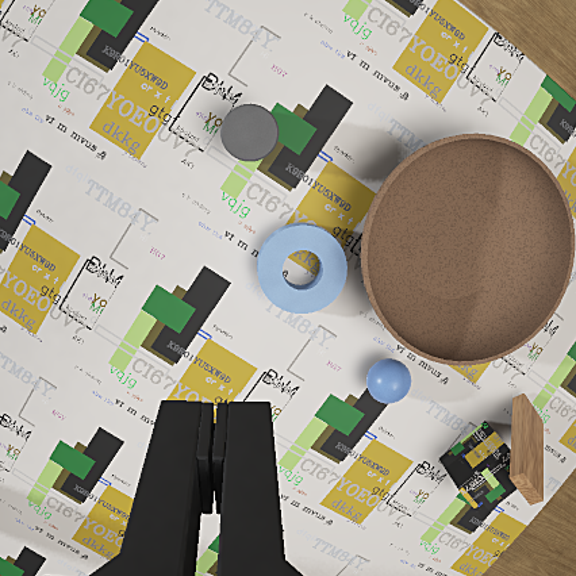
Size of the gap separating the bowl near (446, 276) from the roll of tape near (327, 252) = 17 millimetres
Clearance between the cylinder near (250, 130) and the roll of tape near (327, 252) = 57 millimetres
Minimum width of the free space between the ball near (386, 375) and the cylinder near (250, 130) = 192 millimetres
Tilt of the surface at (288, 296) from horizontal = 1°
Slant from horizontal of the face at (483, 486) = 0°
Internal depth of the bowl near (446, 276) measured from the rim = 47 millimetres
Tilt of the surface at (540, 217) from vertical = 44°
